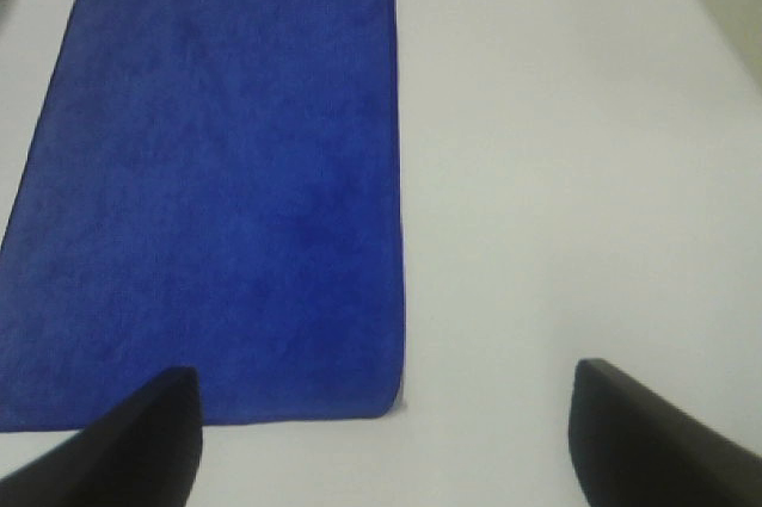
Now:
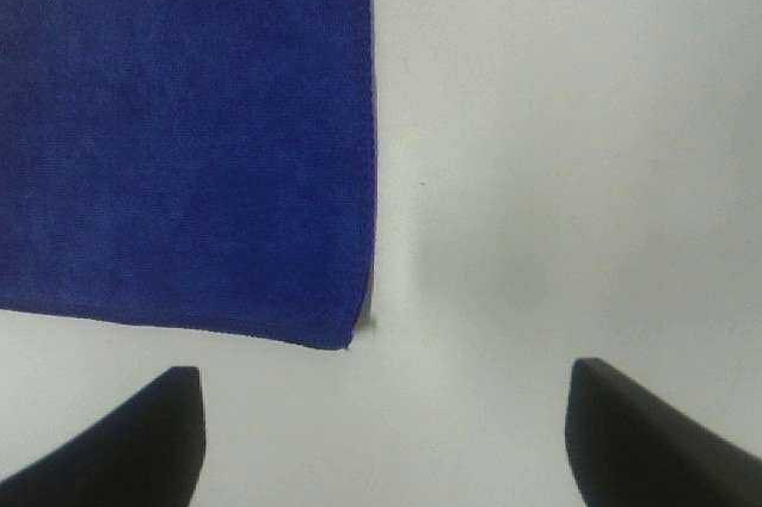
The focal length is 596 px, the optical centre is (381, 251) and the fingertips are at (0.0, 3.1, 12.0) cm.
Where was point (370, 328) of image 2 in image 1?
[403, 410]
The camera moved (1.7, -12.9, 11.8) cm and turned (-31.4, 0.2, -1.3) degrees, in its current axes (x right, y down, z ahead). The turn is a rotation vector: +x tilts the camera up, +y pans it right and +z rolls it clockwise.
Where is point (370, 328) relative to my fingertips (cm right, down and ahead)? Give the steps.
Match in image 1: (403, 410)
Lens distortion: small
Corrected for the turn = (403, 410) rotated by (31.4, -0.2, 1.3) degrees = (401, 75)
Disparity in y = 75 − 328 = -253 px
Pixels from centre = 75 − 251 = -176 px
Depth = (focal length × move down − pixels from centre × move ahead) / disparity = (596 × (-12.9) − (-176) × 11.8) / (-253) = (-7688.4 − (-2076.8)) / (-253) = -5611.6 / (-253) = 22.2 cm
Right of the camera = (x − centre x) × depth / focal length = (370 − 381) × 22.2 / 596 = -0.4 cm
Down from the camera = (y − centre y) × depth / focal length = (328 − 251) × 22.2 / 596 = 2.9 cm
From the fingertips = (right, down, depth) − fingertips = (-0.4, 2.9, 22.2) − (0.0, 3.1, 12.0) = (-0.4, -0.2, 10.2) cm
Between the fingers? no
